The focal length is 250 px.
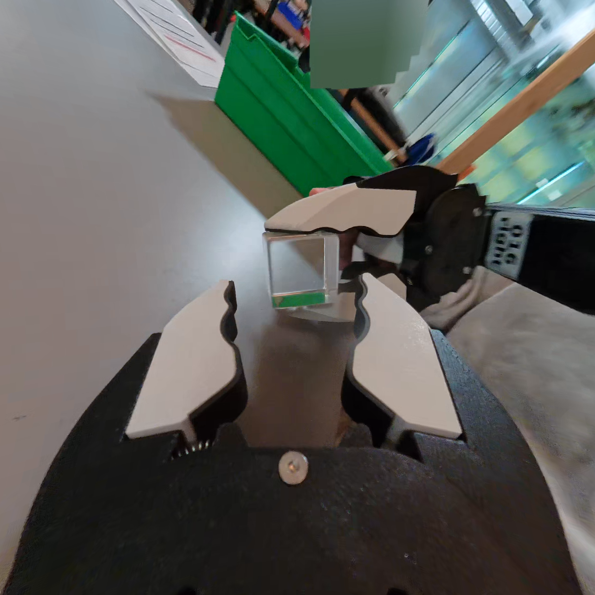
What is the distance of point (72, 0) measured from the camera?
28.2 cm

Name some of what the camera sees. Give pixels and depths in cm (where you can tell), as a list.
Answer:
- clear glass-like cube (299, 267)
- grey table (96, 225): 16.1 cm
- green bin (289, 106): 33.6 cm

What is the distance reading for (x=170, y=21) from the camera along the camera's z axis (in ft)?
1.449

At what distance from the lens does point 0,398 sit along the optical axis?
0.324 feet

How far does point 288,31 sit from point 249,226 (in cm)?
370.8

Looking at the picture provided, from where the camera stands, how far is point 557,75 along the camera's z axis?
1.846 metres

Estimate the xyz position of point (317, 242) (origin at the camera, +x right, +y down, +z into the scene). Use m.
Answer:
(0.011, -0.030, 0.134)

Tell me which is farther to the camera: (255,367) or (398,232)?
(255,367)

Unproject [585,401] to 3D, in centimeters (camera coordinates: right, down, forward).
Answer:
(20.3, 7.3, 17.6)

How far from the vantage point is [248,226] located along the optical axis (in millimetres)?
265

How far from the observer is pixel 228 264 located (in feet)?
0.708

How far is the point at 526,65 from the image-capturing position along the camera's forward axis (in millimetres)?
3498

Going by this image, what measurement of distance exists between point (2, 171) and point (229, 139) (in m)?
0.259

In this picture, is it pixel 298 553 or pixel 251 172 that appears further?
pixel 251 172

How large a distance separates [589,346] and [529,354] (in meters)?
0.037

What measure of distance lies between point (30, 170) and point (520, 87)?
628.6 cm

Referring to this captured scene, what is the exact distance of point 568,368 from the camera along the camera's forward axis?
19.4 cm

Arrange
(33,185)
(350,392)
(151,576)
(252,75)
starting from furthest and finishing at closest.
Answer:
(252,75) > (33,185) > (350,392) > (151,576)
